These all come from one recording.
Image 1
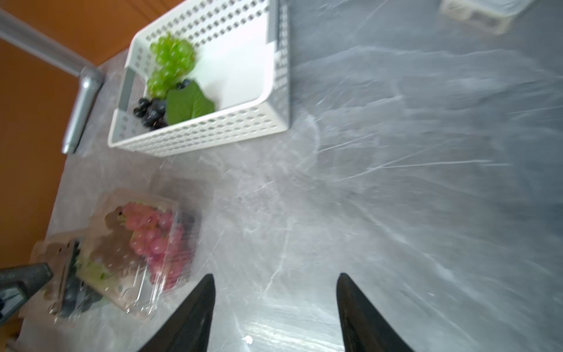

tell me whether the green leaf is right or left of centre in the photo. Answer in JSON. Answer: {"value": "left"}
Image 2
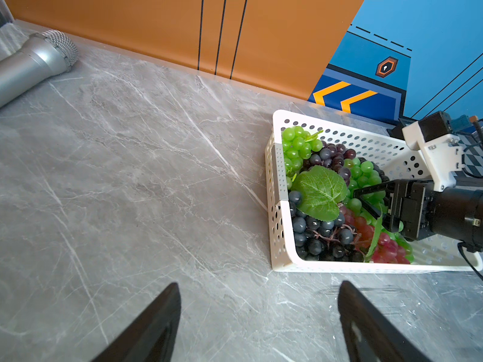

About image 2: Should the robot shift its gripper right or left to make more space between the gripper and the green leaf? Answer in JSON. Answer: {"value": "left"}
